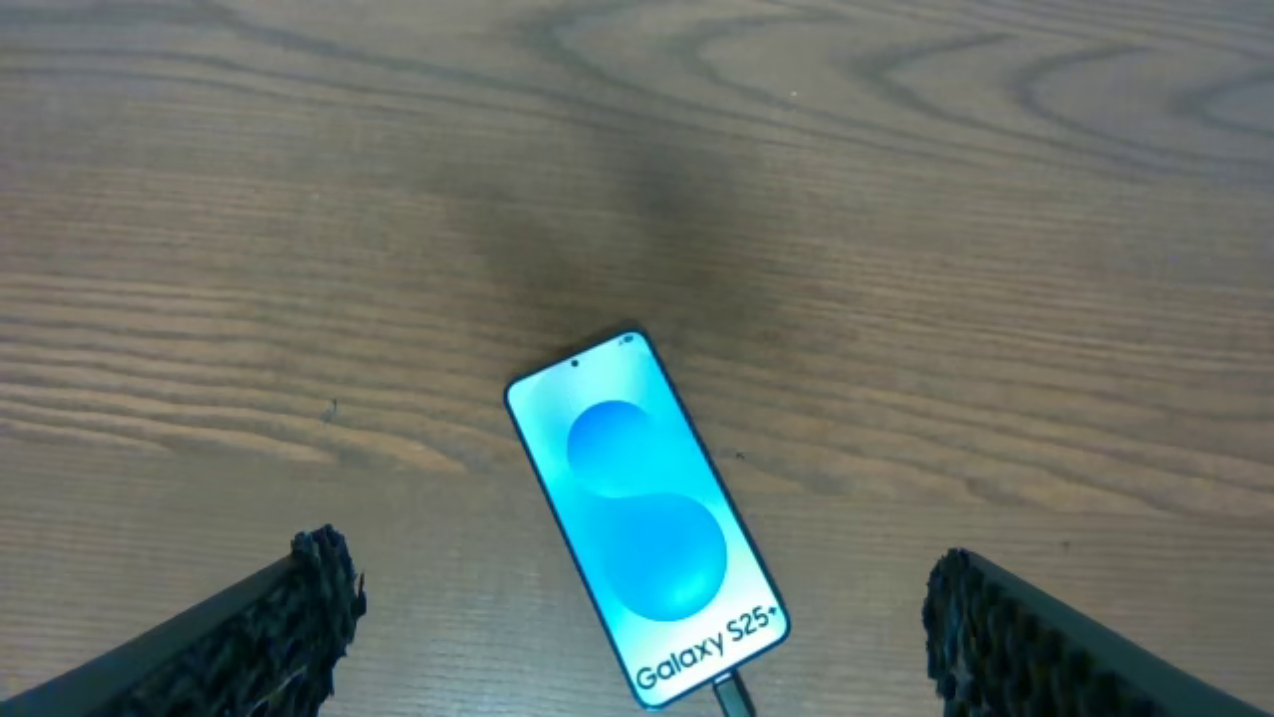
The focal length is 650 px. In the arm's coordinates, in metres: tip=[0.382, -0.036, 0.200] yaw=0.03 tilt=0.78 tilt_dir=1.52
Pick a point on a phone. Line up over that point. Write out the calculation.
Phone: pixel (687, 604)
Spot straight below the gripper: (603, 576)
Error right in the image ≈ 0.038 m
Error up in the image ≈ -0.011 m
Image right, in the arm's axes = (cos(yaw), sin(yaw)) = (cos(0.03), sin(0.03)) = (1.000, 0.030)
Image up, in the arm's axes = (-sin(yaw), cos(yaw)) = (-0.030, 1.000)
Move = error right * image right + error up * image up = 0.038 * (1.000, 0.030) + (-0.011) * (-0.030, 1.000) = (0.038, -0.010) m
Target = tip + move = (0.382, -0.036) + (0.038, -0.010) = (0.420, -0.046) m
Length of the move = sqrt(0.038^2 + (-0.010)^2) = 0.039 m
Lined up to begin with (within 0.02 m)? 0.039 >= 0.02, so no
